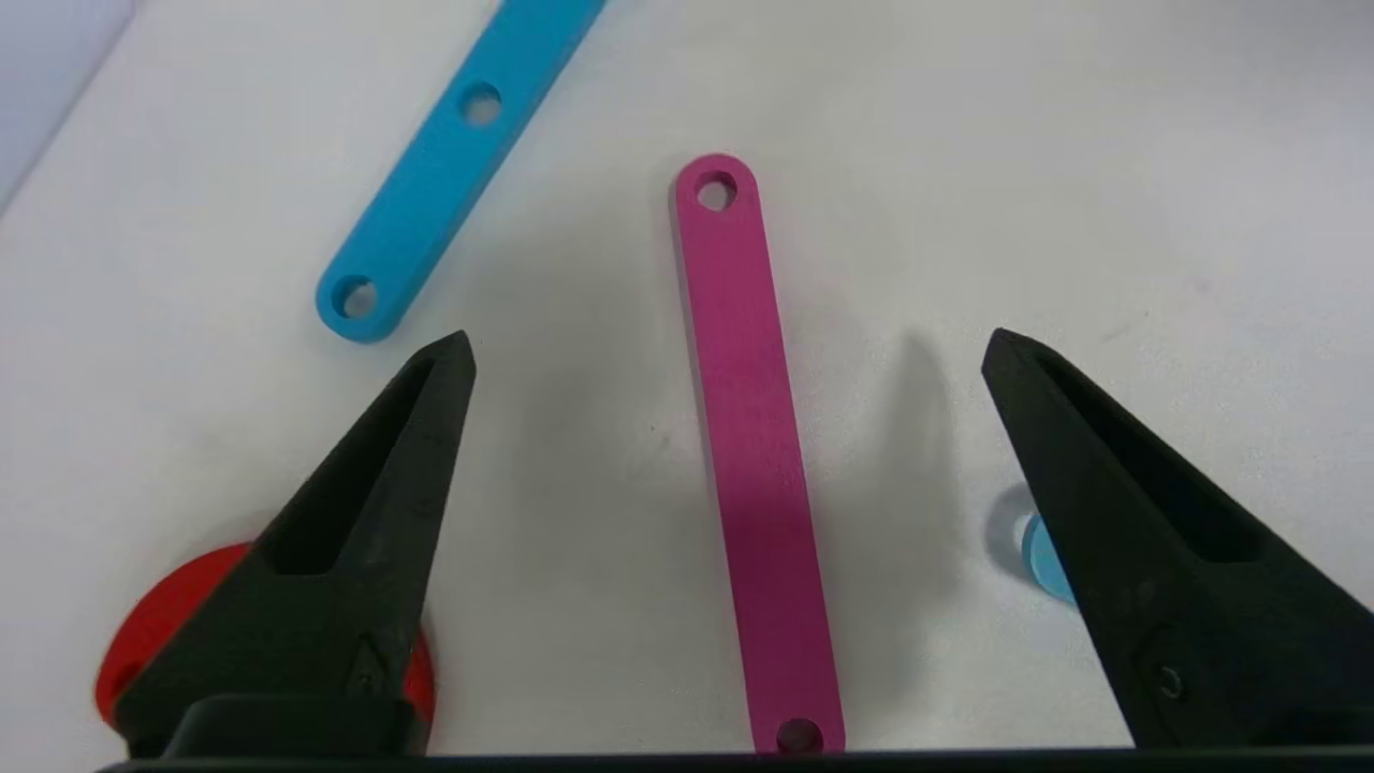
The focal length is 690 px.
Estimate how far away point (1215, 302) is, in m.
0.15
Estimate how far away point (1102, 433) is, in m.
0.09
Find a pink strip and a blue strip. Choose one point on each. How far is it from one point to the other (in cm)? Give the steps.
Pink strip: pixel (746, 390), depth ≈ 14.8 cm
Blue strip: pixel (393, 248), depth ≈ 15.3 cm
Gap across the image ≈ 8.4 cm
Depth gap = 15.3 − 14.8 = 0.5 cm
Distance = √(gap across the image² + depth gap²) = √(8.4² + 0.5²) = 8.4 cm
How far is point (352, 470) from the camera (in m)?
0.09
